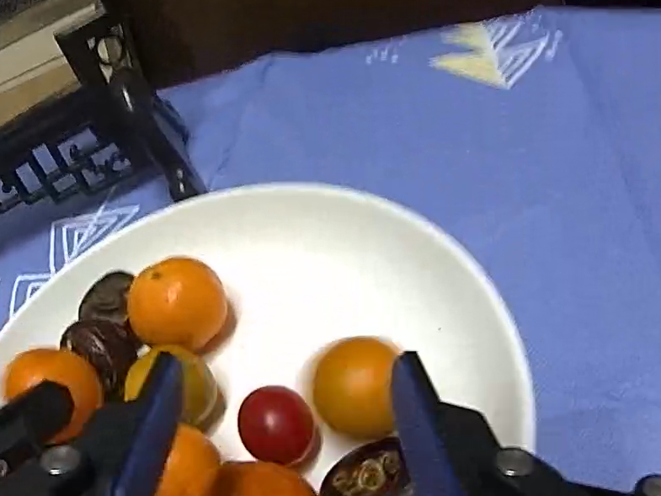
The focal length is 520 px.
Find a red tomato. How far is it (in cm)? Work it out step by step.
Position in the image: (274, 423)
Endpoints: (238, 414), (320, 438)
Size in the image = √((320 − 238)² + (438 − 414)²) = 85 px
True size ≈ 3.0 cm
Depth = focal length × true size ÷ size in the image = 520 × 3.0 ÷ 85 = 18.4 cm
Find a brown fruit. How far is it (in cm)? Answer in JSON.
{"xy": [373, 494], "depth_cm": 14.0}
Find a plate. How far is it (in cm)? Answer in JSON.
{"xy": [453, 285], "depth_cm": 18.9}
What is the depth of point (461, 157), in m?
0.286
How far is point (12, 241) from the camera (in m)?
0.391
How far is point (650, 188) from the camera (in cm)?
21.9
